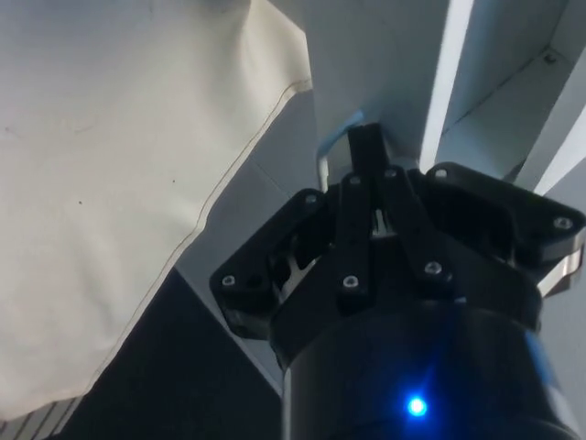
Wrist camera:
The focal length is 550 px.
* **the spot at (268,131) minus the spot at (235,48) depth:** 88.7 centimetres.
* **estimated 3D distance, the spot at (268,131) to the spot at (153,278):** 75.0 centimetres.
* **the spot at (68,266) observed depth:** 68.1 centimetres.
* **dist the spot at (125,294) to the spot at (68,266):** 15.0 centimetres.
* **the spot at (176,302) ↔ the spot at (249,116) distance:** 100.4 centimetres.
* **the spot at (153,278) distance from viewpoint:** 83.8 centimetres.
